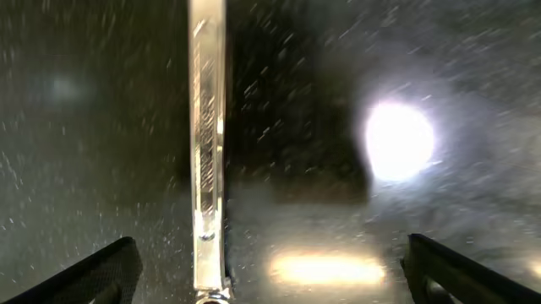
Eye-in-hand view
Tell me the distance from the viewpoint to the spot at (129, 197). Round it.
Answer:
It's 12 centimeters away.
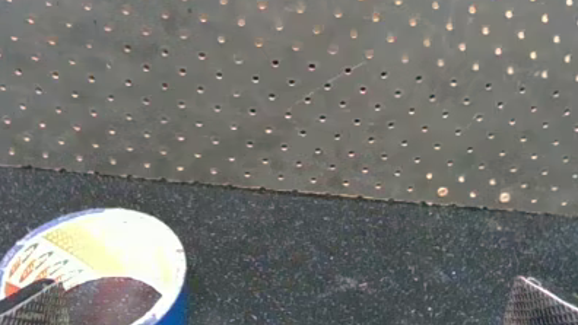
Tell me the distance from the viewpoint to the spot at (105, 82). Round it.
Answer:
It's 34 centimeters away.
